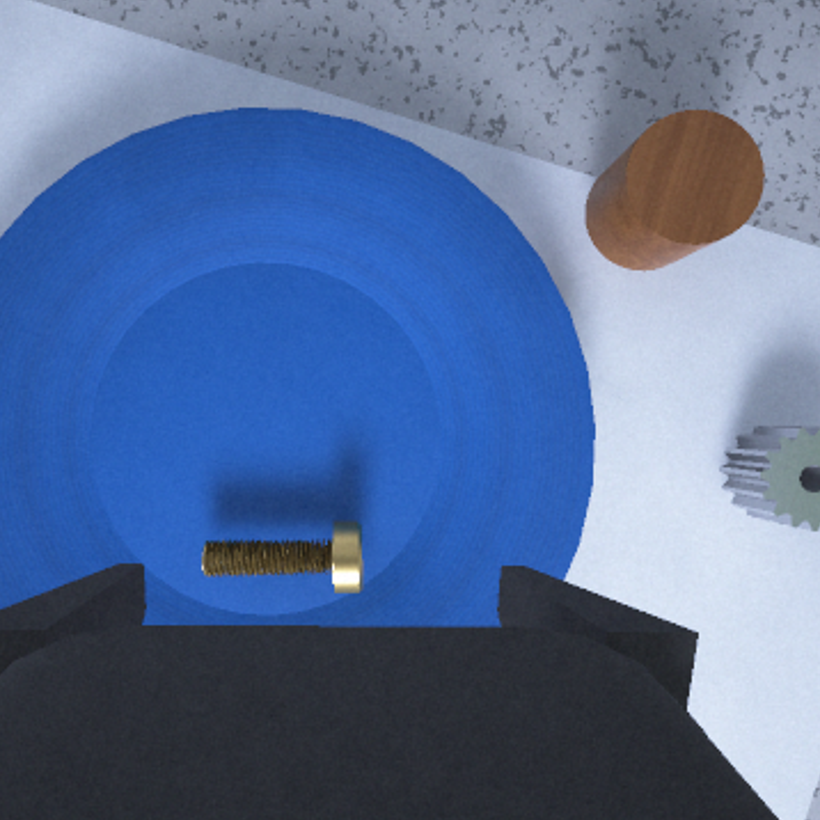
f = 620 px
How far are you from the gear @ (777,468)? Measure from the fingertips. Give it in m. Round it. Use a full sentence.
The gear @ (777,468) lies roughly 0.15 m from the fingertips.
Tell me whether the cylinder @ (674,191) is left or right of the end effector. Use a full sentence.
Aligning the TCP with the cylinder @ (674,191) requires a shift to the right.
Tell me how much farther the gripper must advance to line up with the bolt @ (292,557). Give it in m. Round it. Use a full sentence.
Counting only the direction the gripper points, the bolt @ (292,557) is ahead of the jaw tips by 0.06 m.
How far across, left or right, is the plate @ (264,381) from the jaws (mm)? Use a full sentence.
The lateral move that lines the hand up with the plate @ (264,381) is 19 mm to the left.
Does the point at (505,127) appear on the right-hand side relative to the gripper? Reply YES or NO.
YES.
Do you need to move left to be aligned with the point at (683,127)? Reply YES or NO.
NO.
